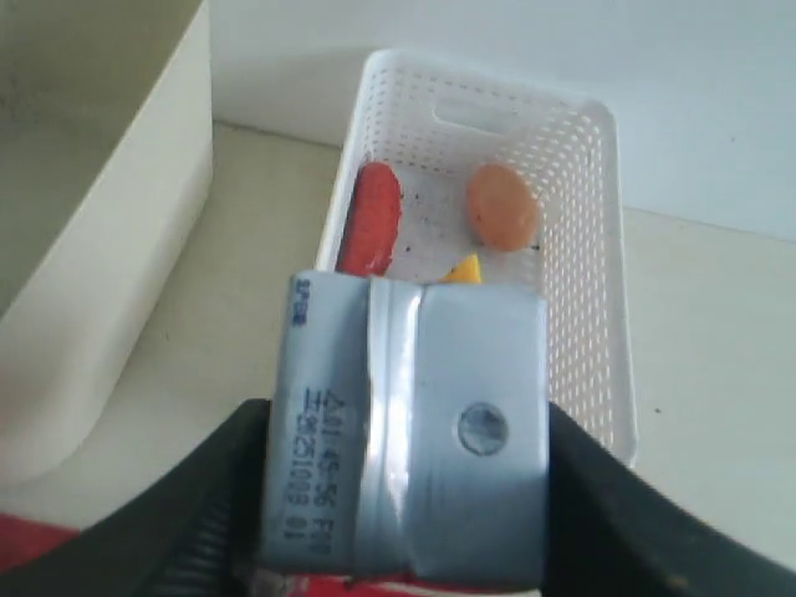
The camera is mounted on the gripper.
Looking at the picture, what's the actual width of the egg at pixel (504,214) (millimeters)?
~42 millimetres
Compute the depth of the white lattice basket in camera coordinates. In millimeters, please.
~374 millimetres
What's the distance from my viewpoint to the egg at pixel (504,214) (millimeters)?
~372 millimetres
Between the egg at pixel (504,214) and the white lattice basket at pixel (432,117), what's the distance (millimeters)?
~74 millimetres
